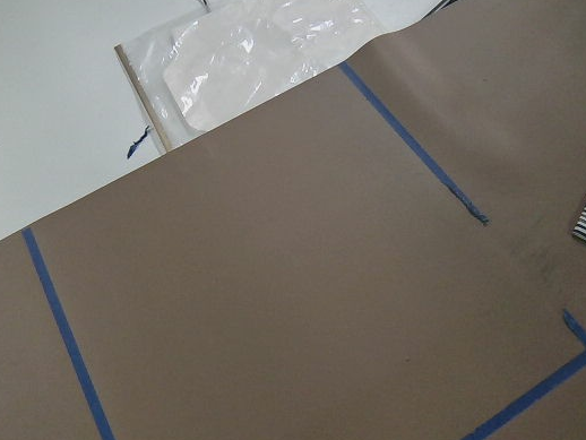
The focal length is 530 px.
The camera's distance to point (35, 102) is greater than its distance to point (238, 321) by 26.1 cm.
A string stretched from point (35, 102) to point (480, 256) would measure 64.4 cm.
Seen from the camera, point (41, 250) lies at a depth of 54.1 cm.
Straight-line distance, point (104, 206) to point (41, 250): 7.8 cm.
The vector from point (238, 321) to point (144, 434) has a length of 12.7 cm.
